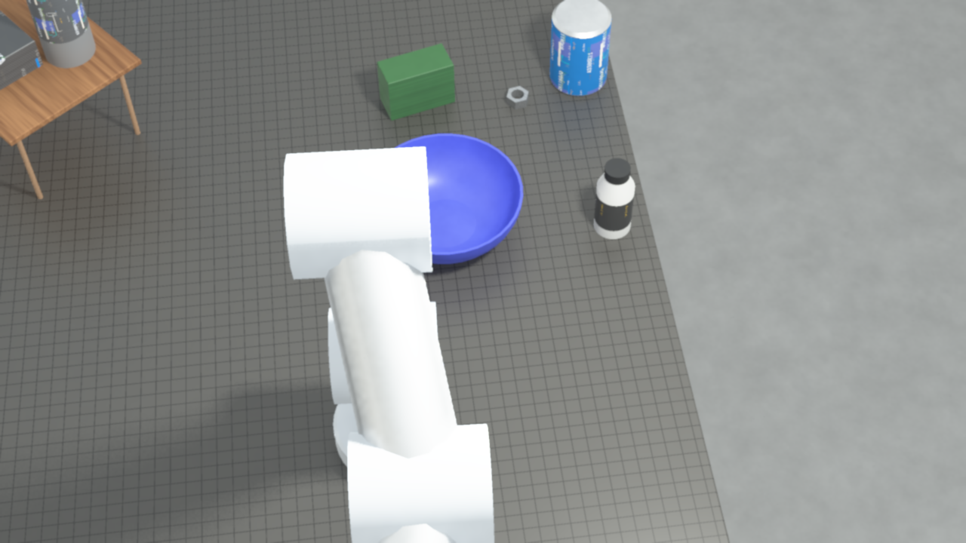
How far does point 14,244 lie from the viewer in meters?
1.743

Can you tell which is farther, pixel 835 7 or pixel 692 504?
pixel 835 7

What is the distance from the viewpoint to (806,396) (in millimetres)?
2336

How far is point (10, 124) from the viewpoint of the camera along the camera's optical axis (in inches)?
66.12

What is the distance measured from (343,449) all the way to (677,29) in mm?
1560

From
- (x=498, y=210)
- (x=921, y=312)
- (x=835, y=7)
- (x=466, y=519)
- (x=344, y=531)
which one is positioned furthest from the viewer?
(x=835, y=7)

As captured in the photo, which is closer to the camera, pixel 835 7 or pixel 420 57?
pixel 420 57

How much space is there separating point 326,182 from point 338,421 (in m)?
0.529

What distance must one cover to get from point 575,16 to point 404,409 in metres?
0.863

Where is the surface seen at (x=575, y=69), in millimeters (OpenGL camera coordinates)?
(116, 255, -1839)

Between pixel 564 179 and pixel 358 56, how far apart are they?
0.342 m

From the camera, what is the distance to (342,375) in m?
1.405

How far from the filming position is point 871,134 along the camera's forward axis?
2.675 meters

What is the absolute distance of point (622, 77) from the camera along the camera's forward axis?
2.769 meters

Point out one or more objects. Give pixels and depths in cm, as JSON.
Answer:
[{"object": "bottle", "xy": [614, 200], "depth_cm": 168.2}, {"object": "nut", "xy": [518, 93], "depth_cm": 187.7}]

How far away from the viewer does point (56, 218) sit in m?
1.767

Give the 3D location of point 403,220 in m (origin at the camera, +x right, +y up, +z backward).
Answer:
(-0.058, 0.037, -1.070)

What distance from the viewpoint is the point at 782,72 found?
277.3 cm
